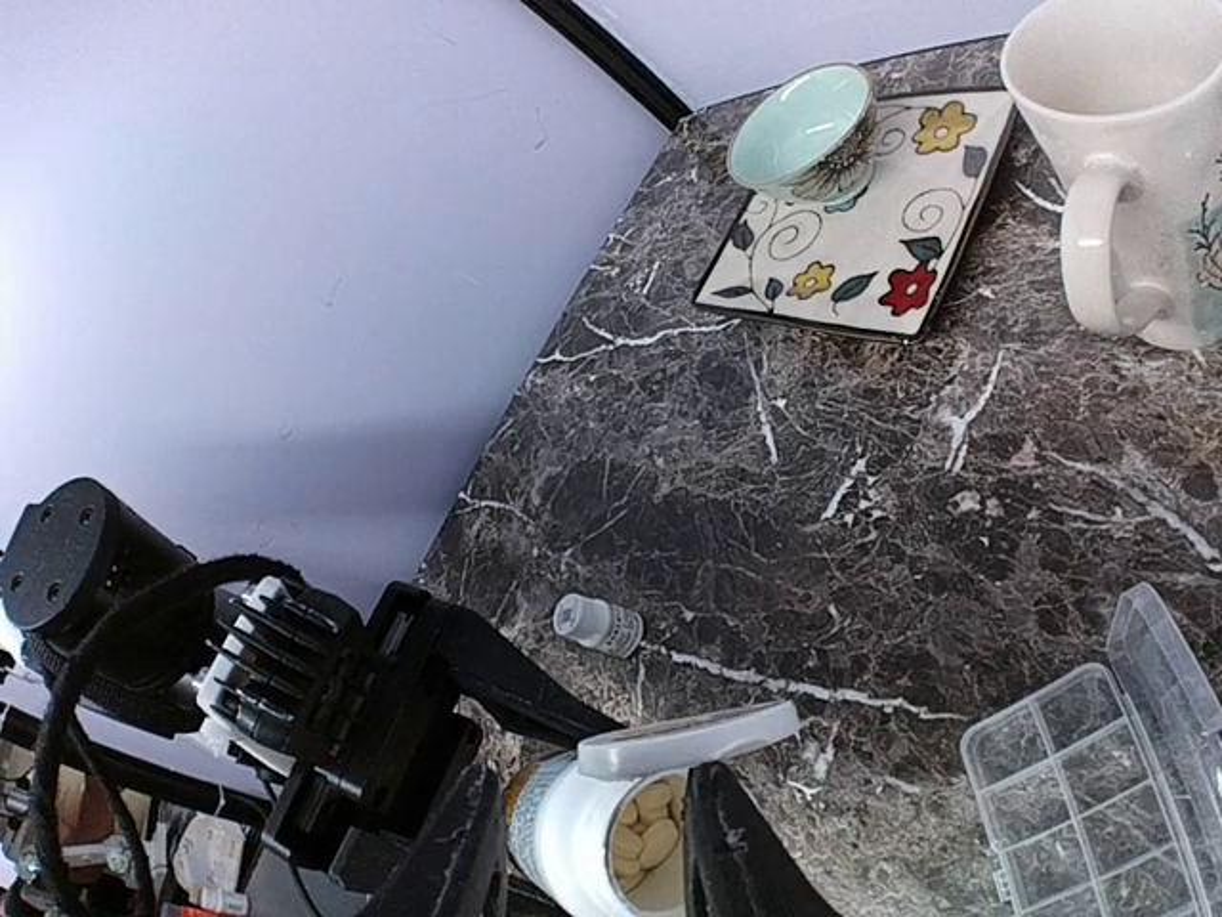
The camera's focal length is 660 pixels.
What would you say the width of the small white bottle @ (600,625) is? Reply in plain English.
Width-wise, the small white bottle @ (600,625) comes in at 28 mm.

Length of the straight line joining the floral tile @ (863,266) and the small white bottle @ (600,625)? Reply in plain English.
From the floral tile @ (863,266) to the small white bottle @ (600,625) it is 270 mm.

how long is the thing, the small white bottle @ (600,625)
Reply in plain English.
Along its longest axis, the small white bottle @ (600,625) measures 56 mm.

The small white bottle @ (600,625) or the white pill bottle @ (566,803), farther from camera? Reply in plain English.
Seen from the camera, of the small white bottle @ (600,625) and the white pill bottle @ (566,803) the further one is the small white bottle.

